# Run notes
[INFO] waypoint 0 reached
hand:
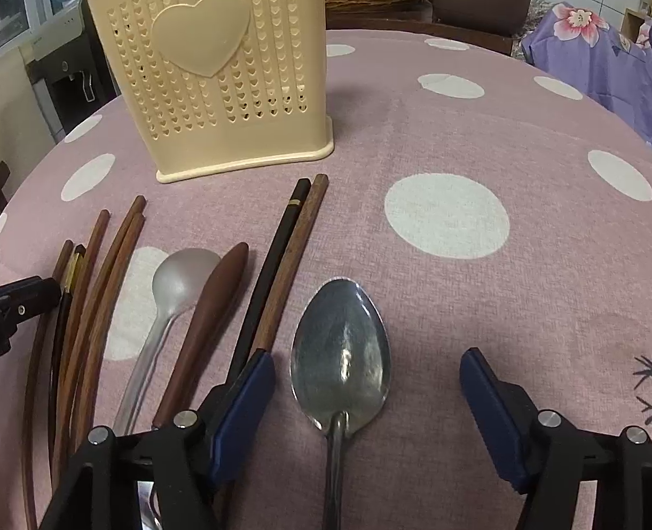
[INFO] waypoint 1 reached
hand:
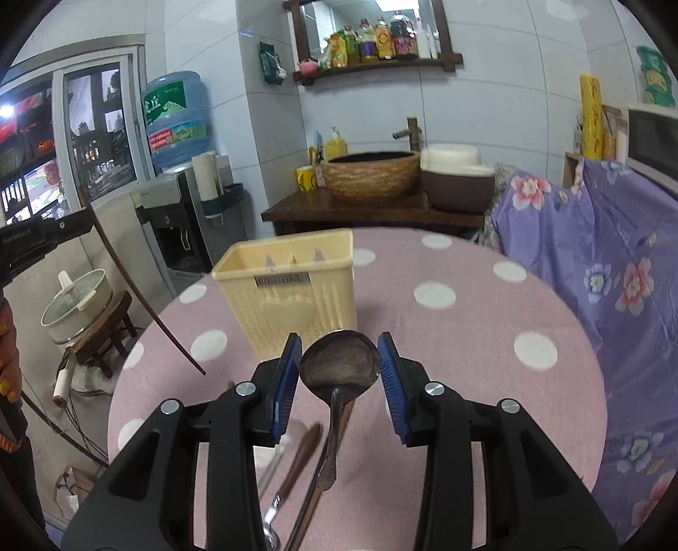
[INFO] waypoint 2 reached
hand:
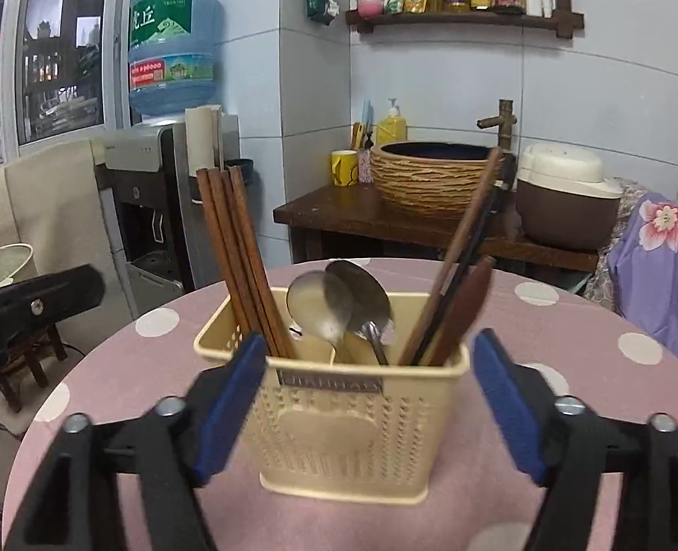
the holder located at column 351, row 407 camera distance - 18cm
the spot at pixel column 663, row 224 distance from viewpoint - 48cm
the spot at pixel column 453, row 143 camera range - 99cm
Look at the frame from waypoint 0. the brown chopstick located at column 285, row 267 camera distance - 15cm
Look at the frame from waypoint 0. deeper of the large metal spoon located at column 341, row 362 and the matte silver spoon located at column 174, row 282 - the matte silver spoon
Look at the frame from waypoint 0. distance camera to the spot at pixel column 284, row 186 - 19cm
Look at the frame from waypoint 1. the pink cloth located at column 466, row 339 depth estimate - 32cm
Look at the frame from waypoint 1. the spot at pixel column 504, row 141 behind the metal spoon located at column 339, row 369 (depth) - 77cm
